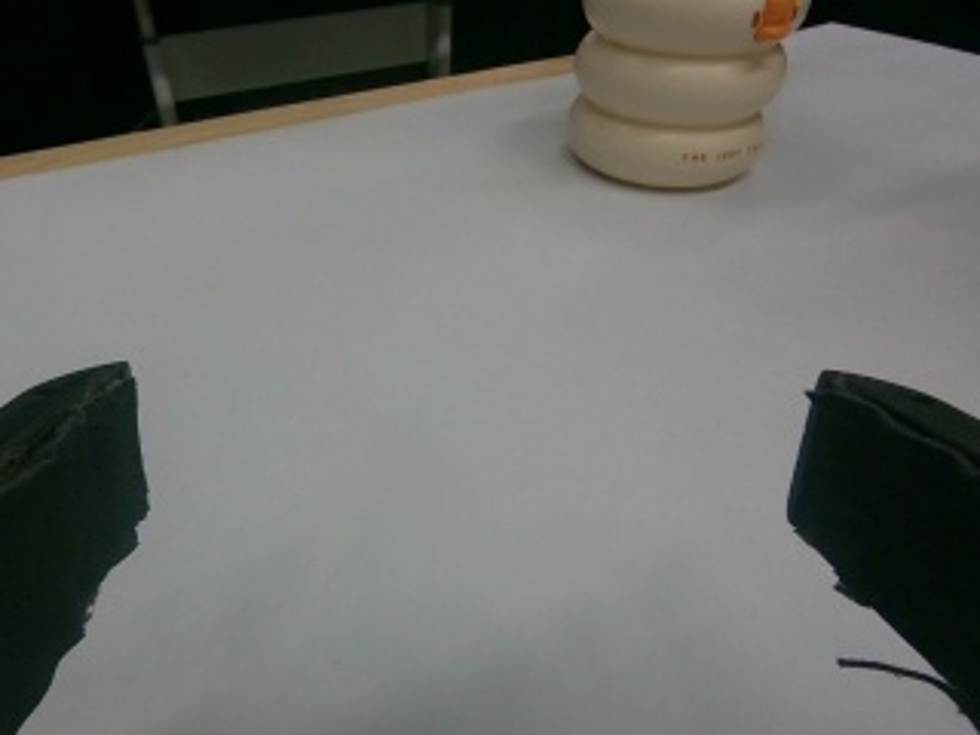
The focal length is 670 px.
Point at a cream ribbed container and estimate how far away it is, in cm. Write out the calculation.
Location: (681, 59)
Endpoints: (583, 93), (776, 93)
Size in pixels = 776 − 583 = 193 px
Actual size ≈ 9.1 cm
Depth = focal length × actual size / size in pixels = 670 × 9.1 / 193 = 31.6 cm
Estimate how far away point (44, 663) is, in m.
0.068
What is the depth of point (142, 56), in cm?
155.2
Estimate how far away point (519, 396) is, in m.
0.226
